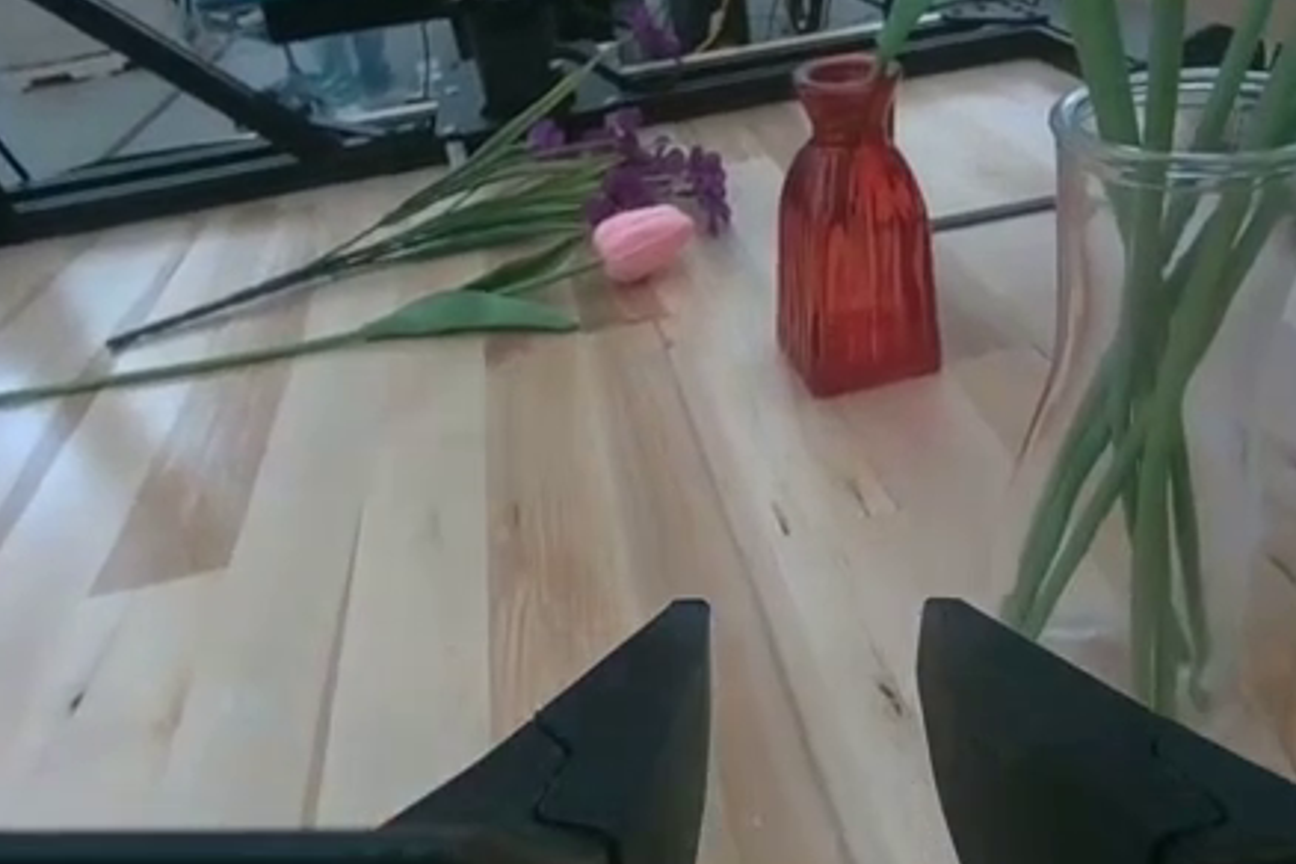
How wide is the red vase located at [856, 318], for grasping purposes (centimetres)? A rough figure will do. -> Somewhere near 5 cm.
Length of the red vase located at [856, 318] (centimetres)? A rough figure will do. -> Best guess, 12 cm.
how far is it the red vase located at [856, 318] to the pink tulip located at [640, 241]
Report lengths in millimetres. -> Somewhere around 145 mm.
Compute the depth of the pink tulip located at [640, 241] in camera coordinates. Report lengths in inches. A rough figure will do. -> About 18 in from the camera.
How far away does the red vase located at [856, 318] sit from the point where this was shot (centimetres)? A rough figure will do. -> I'd say 35 cm.
